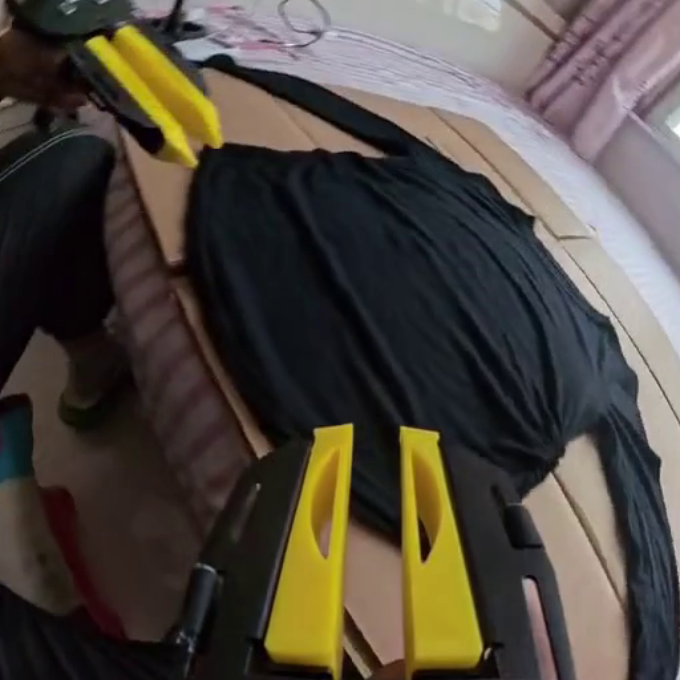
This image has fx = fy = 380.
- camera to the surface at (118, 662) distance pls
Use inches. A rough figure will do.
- 10 in.
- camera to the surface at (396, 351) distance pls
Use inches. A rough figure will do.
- 20 in.
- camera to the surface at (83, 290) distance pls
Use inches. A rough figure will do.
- 29 in.
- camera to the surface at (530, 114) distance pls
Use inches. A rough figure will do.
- 92 in.
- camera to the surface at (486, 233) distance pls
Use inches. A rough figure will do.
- 33 in.
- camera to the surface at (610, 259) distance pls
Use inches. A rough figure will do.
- 49 in.
